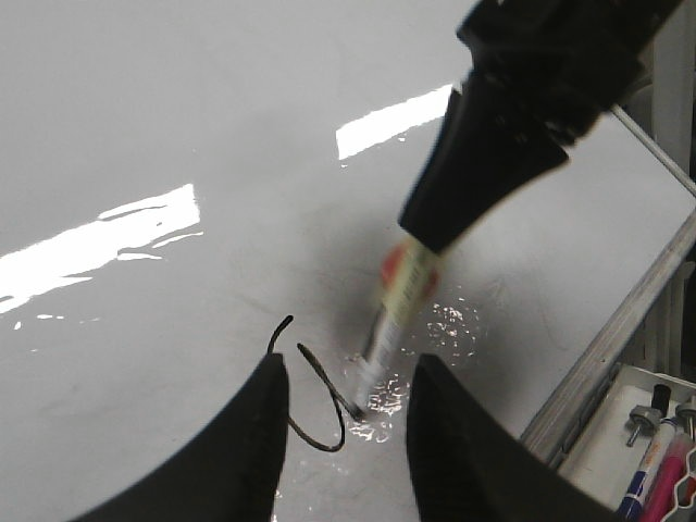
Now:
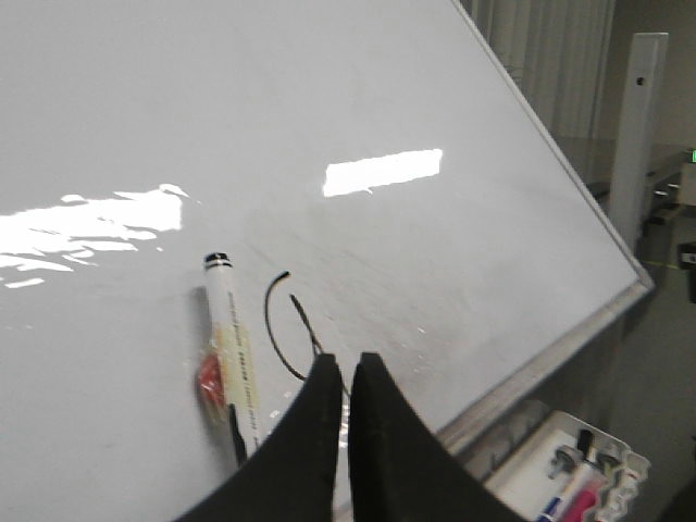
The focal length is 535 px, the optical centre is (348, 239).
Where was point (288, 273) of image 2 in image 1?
[291, 317]
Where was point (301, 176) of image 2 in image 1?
[288, 187]
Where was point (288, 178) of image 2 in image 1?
[273, 194]
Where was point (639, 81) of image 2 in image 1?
out of view
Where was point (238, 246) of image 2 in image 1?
[225, 301]
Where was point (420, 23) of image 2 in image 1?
out of view
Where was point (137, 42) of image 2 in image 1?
[54, 68]
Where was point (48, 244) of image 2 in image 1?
out of view
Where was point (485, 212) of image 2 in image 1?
hidden
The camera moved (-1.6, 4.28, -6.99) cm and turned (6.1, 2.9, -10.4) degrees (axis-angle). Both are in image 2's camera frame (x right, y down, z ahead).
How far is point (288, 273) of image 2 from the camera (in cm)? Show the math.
Same point in image 1: (291, 317)
Lens distortion: small
Corrected for the turn = (291, 317) rotated by (-6.1, -2.9, 10.4) degrees = (243, 362)
Disparity in y = 362 - 273 = 89 px
Pixels from centre = 362 - 239 = 123 px
Depth = (focal length × move down - pixels from centre × move ahead) / disparity = (535 × 4.28 - 123 × (-6.99)) / 89 = (2289.8 - (-859.77)) / 89 = 3149.57 / 89 = 35.4 cm
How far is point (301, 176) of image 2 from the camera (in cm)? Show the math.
Same point in image 1: (288, 187)
Lens distortion: small
Corrected for the turn = (288, 187) rotated by (-6.1, -2.9, 10.4) degrees = (266, 231)
Disparity in y = 231 - 176 = 55 px
Pixels from centre = 231 - 239 = -8 px
Depth = (focal length × move down - pixels from centre × move ahead) / disparity = (535 × 4.28 - (-8) × (-6.99)) / 55 = (2289.8 - 55.92) / 55 = 2233.88 / 55 = 40.6 cm
